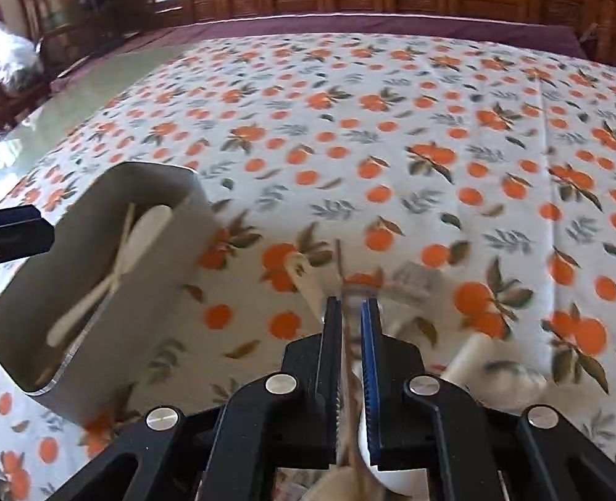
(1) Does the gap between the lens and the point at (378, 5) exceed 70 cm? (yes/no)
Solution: yes
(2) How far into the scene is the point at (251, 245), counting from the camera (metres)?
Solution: 0.297
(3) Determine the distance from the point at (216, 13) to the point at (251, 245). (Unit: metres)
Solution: 1.518
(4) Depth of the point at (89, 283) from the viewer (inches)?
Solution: 11.7
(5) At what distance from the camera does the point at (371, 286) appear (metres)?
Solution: 0.249
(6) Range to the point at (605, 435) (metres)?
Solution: 0.147
